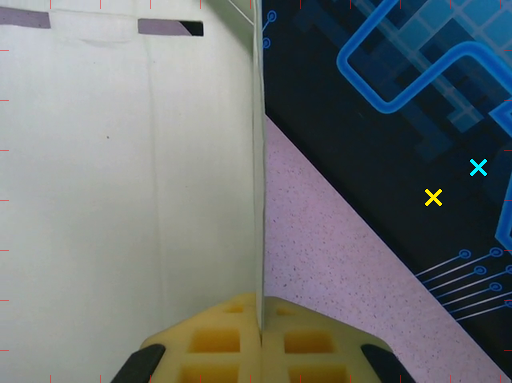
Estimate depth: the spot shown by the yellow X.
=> 519 millimetres.
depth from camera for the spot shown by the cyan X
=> About 469 millimetres from the camera.
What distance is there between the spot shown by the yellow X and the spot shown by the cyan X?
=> 80 millimetres or so.
